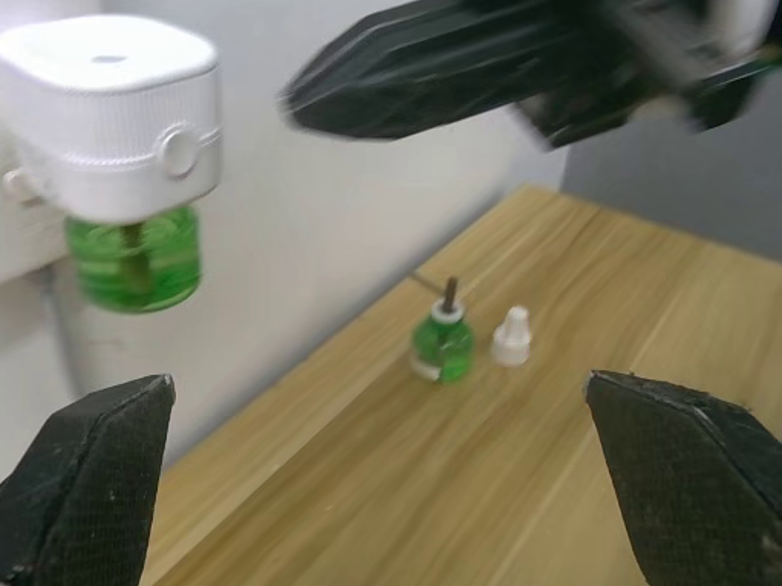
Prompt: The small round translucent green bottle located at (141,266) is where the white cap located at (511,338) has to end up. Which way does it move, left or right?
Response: left

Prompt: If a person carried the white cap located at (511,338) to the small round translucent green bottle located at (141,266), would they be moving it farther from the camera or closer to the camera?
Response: closer

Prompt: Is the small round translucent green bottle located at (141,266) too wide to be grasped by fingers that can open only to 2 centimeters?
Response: yes

